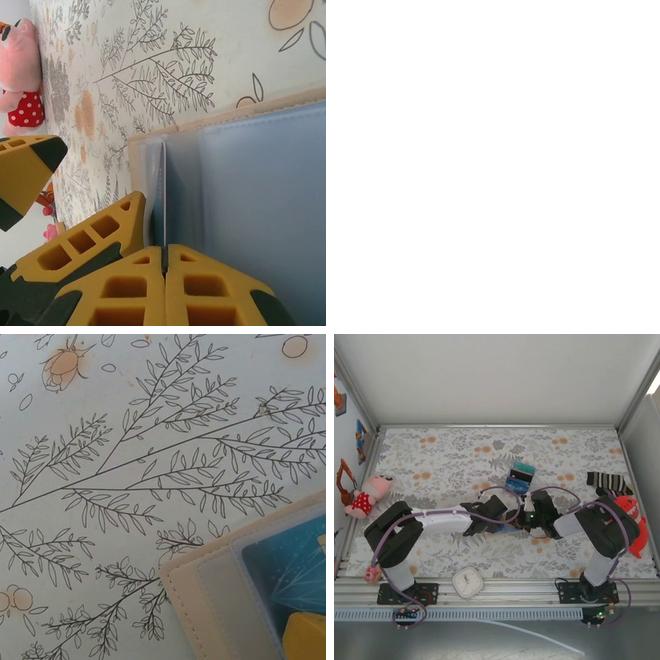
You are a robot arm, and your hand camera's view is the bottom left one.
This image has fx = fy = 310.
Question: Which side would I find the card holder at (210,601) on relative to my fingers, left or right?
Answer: right

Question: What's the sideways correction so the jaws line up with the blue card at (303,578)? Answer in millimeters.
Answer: right 56 millimeters

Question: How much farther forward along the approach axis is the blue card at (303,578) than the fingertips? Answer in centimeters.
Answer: approx. 1.3 centimeters

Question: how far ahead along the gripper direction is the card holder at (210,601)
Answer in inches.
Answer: approx. 0.7 inches

